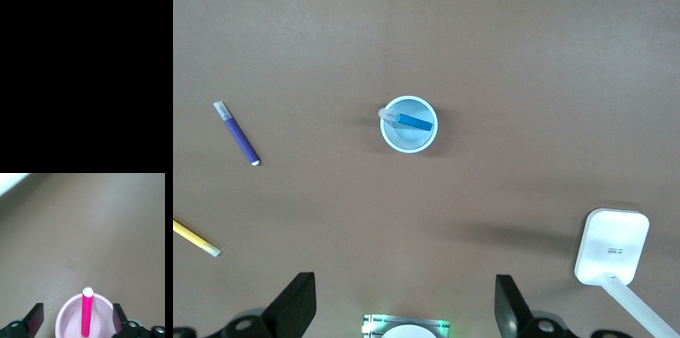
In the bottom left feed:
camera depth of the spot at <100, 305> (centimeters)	23.0
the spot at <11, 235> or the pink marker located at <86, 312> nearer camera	pink marker located at <86, 312>
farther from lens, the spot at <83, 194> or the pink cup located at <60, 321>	spot at <83, 194>
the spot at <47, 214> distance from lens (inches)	14.1
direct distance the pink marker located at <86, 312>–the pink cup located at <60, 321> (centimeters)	4.7
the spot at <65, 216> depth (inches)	14.2
